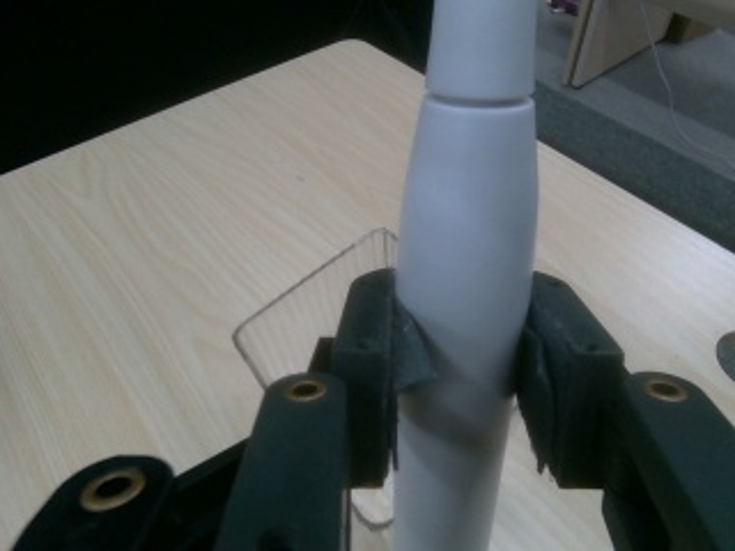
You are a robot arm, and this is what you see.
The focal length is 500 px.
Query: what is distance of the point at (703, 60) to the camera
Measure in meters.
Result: 1.678 m
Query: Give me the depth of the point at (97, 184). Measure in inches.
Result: 18.4 in
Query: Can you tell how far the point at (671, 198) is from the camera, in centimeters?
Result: 128.8 cm
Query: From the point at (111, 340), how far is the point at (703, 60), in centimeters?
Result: 207.4 cm
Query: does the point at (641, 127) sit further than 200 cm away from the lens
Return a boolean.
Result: False
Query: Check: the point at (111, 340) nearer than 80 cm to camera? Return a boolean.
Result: True
